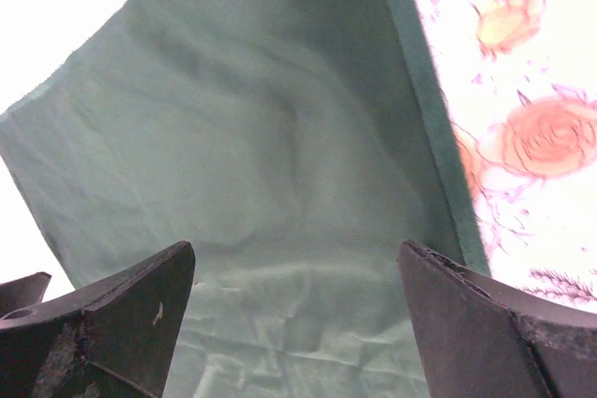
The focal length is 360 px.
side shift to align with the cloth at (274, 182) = left 0.01 meters
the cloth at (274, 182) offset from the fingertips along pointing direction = 0.05 meters
